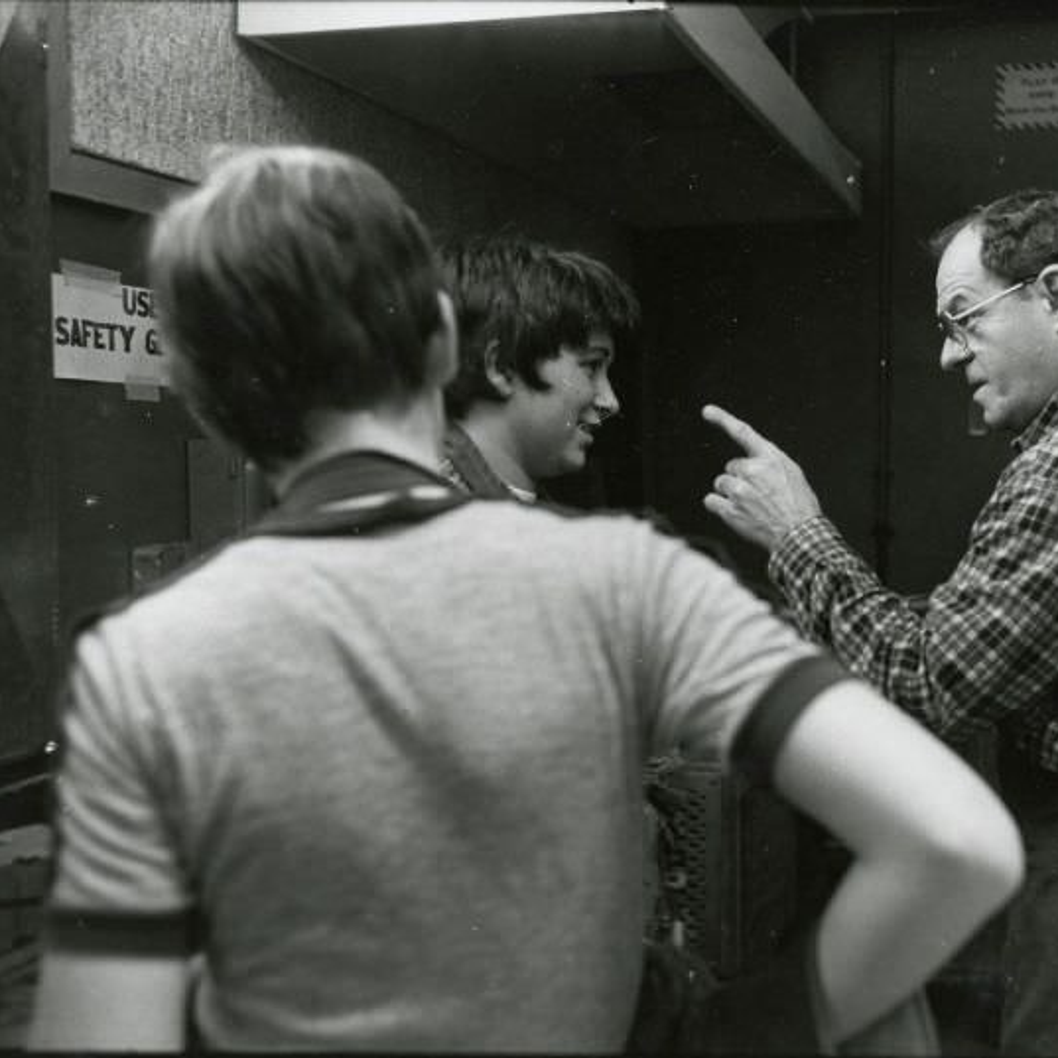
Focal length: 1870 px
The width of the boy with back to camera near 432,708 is 0.46 m.
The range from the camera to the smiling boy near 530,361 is 1.85 m.
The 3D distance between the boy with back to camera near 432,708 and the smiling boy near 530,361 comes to 0.71 m.
